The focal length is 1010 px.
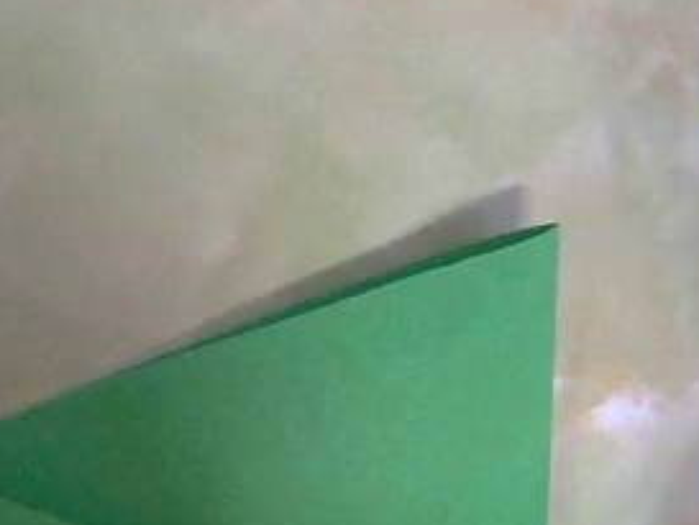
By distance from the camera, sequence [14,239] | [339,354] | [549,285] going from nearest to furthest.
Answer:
[14,239]
[339,354]
[549,285]

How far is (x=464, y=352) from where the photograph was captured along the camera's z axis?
0.328ft

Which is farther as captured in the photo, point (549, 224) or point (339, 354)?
point (549, 224)

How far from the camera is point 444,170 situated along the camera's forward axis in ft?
0.321

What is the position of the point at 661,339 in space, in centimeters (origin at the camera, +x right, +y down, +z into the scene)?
(4.0, 1.0, 13.5)

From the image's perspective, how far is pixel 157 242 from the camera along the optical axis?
0.076 m

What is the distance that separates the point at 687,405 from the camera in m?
0.143

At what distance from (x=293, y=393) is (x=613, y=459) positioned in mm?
62

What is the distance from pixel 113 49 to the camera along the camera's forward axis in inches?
2.78

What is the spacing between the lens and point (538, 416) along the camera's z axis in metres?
0.111

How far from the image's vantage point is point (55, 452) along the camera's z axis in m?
0.070

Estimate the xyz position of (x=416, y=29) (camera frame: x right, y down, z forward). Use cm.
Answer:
(0.6, -2.0, 9.2)

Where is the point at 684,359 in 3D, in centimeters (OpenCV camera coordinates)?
(4.5, 1.3, 14.0)

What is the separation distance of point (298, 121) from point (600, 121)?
0.045 m

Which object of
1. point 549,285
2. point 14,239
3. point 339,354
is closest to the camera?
point 14,239

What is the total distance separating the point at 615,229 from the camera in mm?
122

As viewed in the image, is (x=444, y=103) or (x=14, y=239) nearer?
(x=14, y=239)

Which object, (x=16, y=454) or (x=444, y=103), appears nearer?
(x=16, y=454)

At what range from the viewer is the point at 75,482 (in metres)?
0.072

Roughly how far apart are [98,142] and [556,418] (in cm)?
7.0
